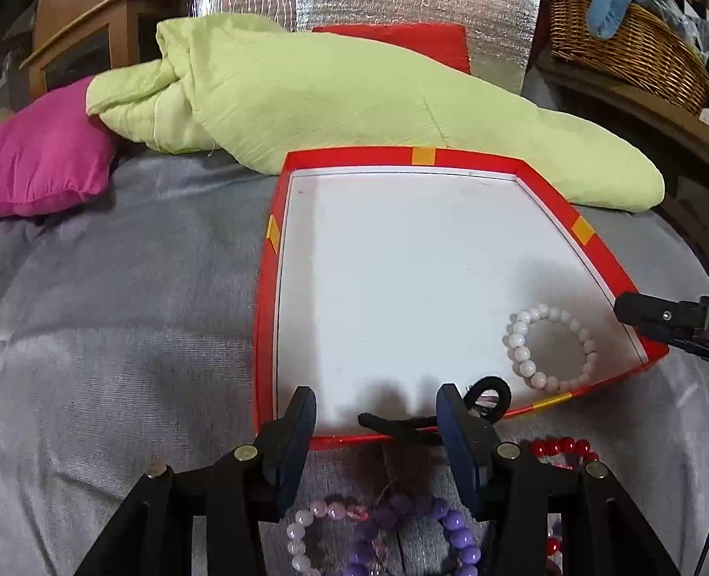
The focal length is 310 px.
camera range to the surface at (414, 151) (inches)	11.7
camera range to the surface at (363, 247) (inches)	8.9
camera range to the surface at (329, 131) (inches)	11.5
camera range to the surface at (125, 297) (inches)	7.6
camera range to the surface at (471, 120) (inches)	11.7
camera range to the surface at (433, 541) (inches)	3.7
